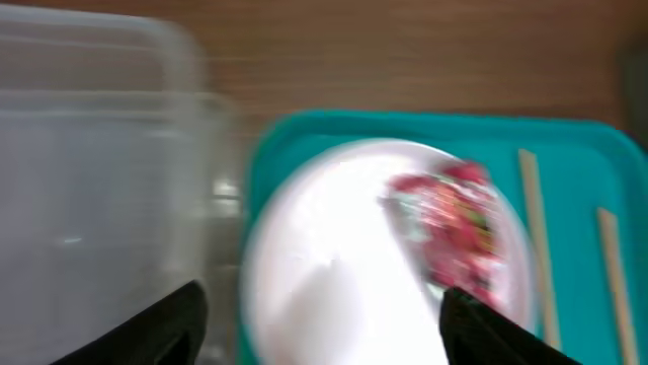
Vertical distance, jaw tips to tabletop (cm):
13.2
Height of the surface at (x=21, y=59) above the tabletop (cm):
5.3
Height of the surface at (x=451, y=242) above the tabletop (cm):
2.3
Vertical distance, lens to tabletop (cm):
23.1
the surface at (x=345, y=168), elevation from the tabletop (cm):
2.1
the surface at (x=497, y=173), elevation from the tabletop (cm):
0.0
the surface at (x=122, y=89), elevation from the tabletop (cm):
2.0
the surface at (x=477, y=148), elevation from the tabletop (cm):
0.0
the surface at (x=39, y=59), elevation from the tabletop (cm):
5.2
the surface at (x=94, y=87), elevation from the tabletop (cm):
2.3
